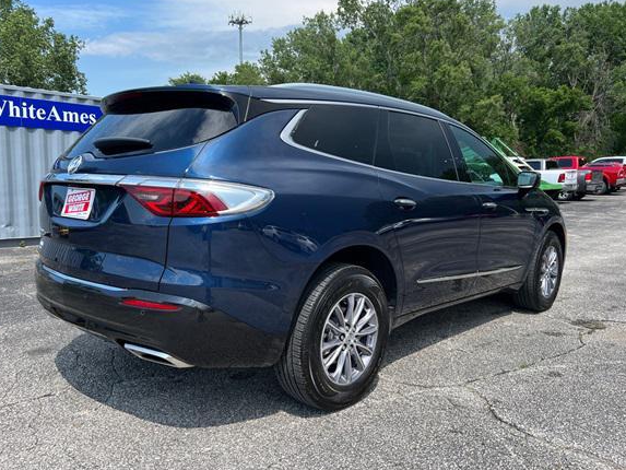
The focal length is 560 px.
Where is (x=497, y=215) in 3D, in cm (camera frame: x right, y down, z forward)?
(149, -15, 453)

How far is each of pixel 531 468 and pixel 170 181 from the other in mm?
2169

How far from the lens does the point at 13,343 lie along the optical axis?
4.23 meters

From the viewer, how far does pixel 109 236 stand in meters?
2.78

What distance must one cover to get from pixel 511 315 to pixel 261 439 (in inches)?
132

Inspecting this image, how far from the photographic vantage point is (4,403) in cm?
318

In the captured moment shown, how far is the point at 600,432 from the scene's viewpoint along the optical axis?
3008 mm

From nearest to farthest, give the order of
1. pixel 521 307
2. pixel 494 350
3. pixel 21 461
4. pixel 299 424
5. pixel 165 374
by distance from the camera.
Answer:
pixel 21 461, pixel 299 424, pixel 165 374, pixel 494 350, pixel 521 307

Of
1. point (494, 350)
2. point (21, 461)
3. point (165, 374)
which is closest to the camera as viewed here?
point (21, 461)

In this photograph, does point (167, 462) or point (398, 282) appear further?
point (398, 282)

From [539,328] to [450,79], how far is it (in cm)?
3143

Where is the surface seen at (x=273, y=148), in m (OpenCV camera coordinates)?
(-0.21, -0.45, 2.90)

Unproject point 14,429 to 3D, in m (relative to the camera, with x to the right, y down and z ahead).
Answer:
(-1.56, 1.02, 2.88)

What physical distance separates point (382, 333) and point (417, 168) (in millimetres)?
1165

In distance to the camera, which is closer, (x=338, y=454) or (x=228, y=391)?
(x=338, y=454)

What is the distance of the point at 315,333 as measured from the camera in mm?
2960

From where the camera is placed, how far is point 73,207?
9.92 ft

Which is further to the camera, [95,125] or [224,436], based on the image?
[95,125]

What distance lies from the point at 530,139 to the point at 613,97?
12.3 metres

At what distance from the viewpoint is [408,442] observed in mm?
2841

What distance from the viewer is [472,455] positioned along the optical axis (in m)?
2.73

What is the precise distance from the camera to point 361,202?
3195mm

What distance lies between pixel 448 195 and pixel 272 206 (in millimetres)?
1695
